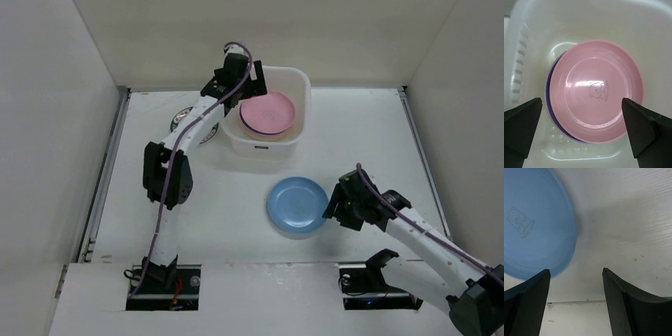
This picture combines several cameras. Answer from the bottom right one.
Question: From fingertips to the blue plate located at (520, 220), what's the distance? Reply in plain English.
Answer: The Euclidean distance from the gripper fingertips to the blue plate located at (520, 220) is 12.7 centimetres.

